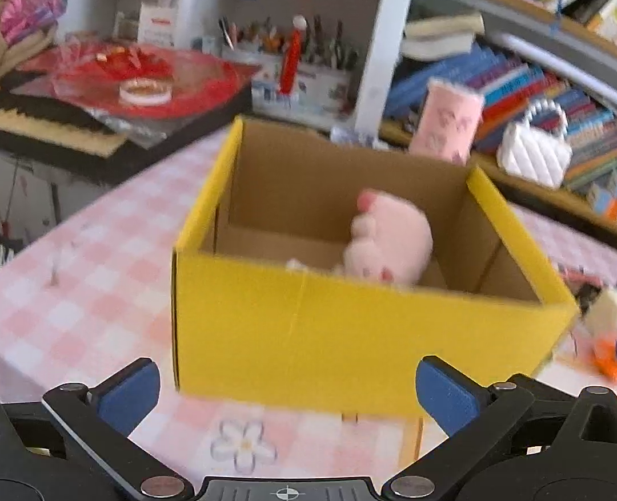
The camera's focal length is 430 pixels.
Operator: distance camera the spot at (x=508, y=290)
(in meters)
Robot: Approx. 0.307 meters.
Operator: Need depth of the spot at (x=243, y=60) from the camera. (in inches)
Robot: Approx. 32.0 inches.
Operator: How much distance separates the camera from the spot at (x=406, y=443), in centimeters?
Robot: Approx. 26.4 centimeters.
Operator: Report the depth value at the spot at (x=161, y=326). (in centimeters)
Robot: Approx. 30.6 centimeters.
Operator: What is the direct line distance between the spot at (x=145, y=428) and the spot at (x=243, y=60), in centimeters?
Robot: Approx. 76.8 centimeters.
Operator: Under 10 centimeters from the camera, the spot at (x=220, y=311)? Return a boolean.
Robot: False
